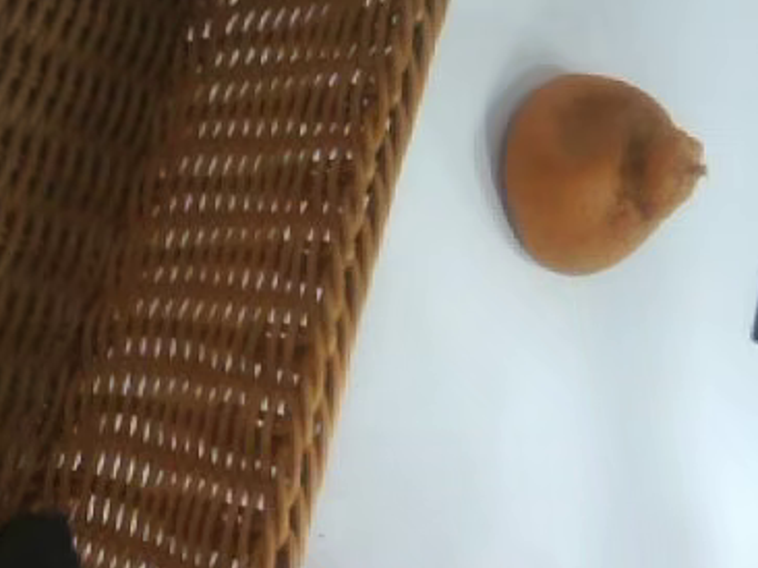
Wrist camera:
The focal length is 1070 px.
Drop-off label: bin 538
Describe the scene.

A brown woven basket fills the left side of the view, with a plain white surface to its right. A rounded orange-brown object with a narrow, knobby end, resembling a fruit, lies on that surface. Small parts of dark objects show at the bottom-left corner and the right edge.

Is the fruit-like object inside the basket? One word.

No

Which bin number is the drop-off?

The drop-off is bin 538.

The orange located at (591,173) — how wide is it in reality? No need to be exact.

8 cm.

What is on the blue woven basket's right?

The basket is brown; a fruit-like object is there.

